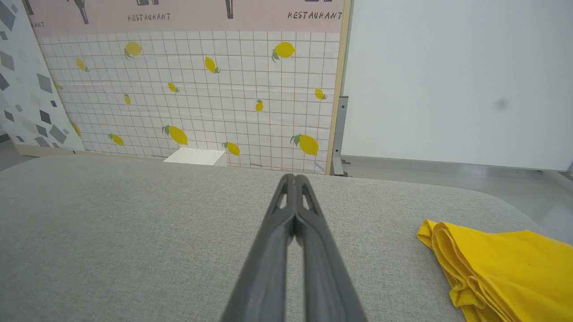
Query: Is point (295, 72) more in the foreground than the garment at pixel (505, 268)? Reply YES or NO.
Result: NO
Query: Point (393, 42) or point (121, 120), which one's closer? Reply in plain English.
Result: Point (393, 42).
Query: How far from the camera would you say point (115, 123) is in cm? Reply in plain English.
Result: The camera is 103.1 cm from point (115, 123).
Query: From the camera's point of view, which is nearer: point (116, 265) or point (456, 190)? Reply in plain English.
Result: Point (116, 265), I think.
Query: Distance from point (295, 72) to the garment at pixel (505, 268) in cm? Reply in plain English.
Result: Somewhere around 75.1 cm.
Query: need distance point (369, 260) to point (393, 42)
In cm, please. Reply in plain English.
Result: My estimate is 89.5 cm.
